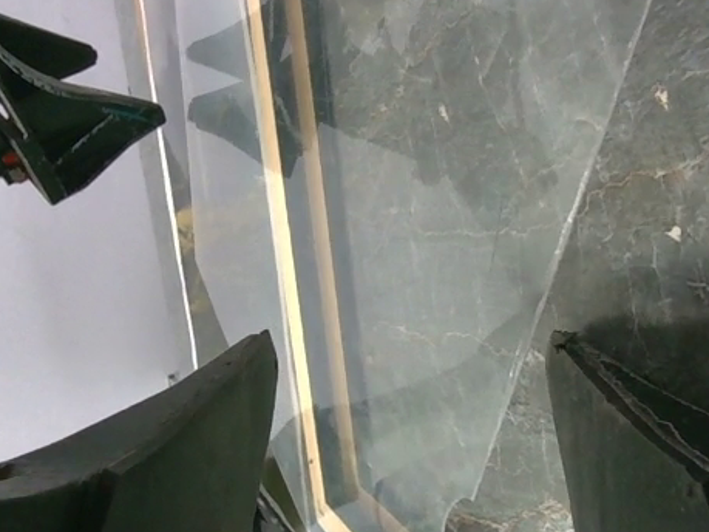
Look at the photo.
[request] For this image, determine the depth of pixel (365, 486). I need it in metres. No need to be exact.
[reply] 0.28 metres.
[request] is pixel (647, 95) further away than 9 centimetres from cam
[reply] Yes
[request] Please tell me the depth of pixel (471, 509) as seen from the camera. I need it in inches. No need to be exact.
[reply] Around 8 inches.
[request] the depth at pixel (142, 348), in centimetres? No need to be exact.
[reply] The camera is 86 centimetres from pixel (142, 348).
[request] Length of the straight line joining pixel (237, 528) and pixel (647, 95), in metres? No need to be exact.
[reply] About 0.11 metres, straight-line.
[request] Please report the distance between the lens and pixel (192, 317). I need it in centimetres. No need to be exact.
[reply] Approximately 59 centimetres.
